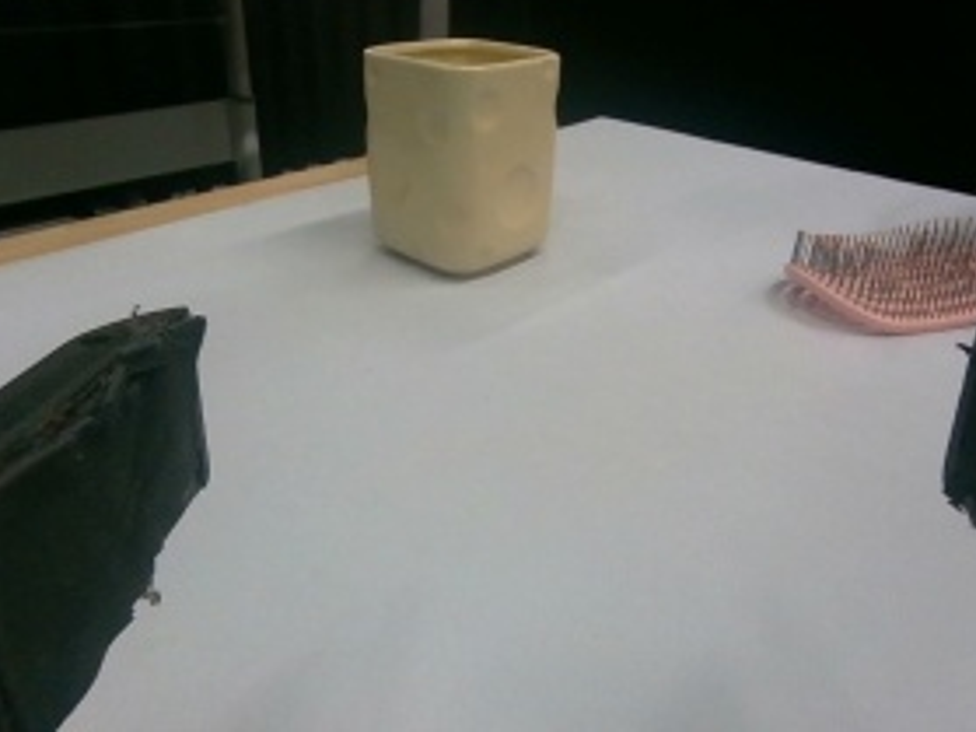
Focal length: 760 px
If this photo were flipped vertically, which side of the cup would the pink hairbrush appear on, left or right?
right
If a horizontal line sweeps up the photo from its bottom edge, which would it touch first, the pink hairbrush or the cup?
the pink hairbrush
If the photo were flipped upside down, which of the pink hairbrush or the cup would end up nearer the top edge?
the pink hairbrush
If the picture were gradually cropped from its left side, which of the pink hairbrush or the cup would survive longer?
the pink hairbrush
